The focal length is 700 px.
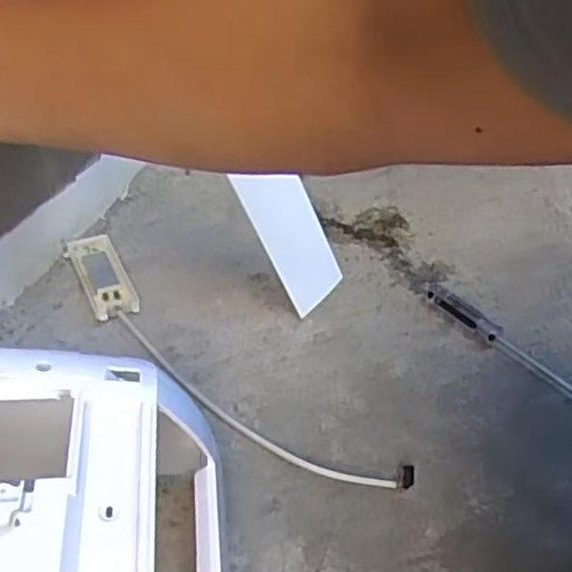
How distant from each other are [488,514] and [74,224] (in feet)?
1.953

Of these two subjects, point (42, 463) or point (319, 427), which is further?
point (319, 427)

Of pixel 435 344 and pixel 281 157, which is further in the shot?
pixel 435 344

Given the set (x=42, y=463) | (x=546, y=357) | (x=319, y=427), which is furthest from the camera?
(x=546, y=357)

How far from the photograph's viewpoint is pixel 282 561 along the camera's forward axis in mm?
627

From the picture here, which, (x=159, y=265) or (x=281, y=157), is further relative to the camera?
(x=159, y=265)

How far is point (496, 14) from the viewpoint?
214 millimetres

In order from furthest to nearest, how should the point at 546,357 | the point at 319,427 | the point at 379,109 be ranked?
1. the point at 546,357
2. the point at 319,427
3. the point at 379,109

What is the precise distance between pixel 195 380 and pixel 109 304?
14.4 cm

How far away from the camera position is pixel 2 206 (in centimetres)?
77.6

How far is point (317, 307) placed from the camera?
84.0 centimetres

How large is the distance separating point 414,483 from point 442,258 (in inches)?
13.48

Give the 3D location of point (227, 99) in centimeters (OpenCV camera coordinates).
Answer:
(-2.3, -7.5, 28.1)

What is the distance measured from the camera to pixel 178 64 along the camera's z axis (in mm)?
274

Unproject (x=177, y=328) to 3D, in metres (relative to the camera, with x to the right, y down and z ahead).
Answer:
(-0.123, 0.048, 0.801)

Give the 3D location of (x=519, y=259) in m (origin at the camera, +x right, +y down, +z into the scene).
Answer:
(0.313, -0.035, 0.918)

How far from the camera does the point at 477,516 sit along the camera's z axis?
0.660 m

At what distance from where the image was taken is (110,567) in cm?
42.6

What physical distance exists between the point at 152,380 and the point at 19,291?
0.364 metres

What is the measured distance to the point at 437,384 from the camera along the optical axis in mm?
778

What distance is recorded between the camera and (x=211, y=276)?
866 mm

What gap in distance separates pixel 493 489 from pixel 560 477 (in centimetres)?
7.4

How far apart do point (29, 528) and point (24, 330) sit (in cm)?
41.6
